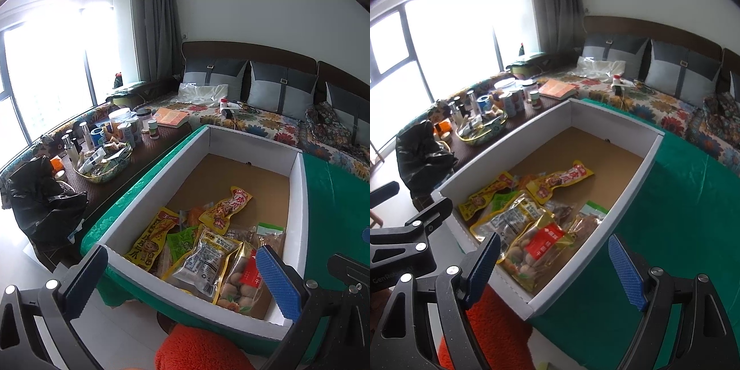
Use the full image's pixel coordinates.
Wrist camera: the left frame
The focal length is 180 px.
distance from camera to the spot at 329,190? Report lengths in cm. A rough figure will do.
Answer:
45
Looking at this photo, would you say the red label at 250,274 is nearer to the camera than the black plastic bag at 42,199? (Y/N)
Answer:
Y
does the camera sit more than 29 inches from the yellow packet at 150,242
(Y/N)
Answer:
N
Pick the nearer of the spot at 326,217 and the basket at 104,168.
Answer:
spot at 326,217
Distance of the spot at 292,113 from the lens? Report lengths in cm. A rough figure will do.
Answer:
110
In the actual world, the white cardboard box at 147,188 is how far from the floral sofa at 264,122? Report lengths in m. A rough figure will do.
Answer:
0.99
